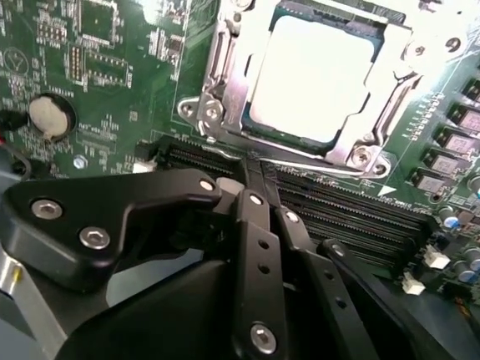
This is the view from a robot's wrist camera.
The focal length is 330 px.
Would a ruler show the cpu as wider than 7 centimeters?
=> no
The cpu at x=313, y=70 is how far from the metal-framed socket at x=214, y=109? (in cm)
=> 4.5 centimeters
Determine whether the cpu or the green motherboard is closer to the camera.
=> the cpu
